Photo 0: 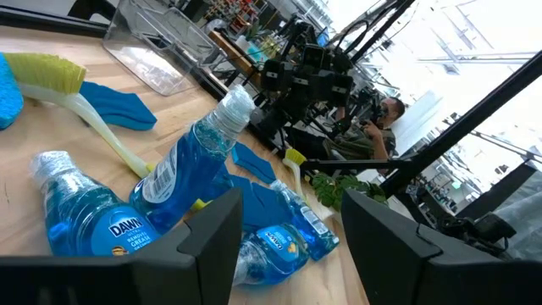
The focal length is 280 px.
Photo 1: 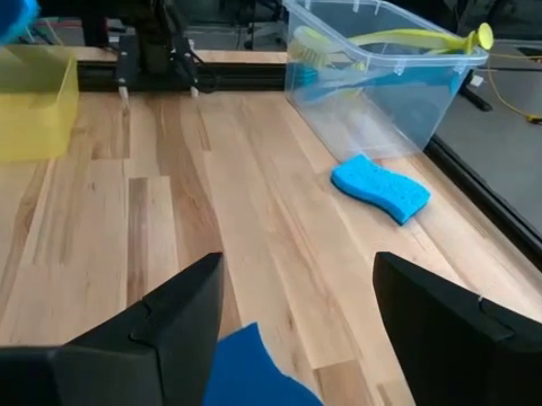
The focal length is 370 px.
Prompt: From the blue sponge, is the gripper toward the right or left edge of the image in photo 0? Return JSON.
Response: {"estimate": "right"}

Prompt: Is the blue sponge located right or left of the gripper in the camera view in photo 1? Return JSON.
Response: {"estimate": "right"}

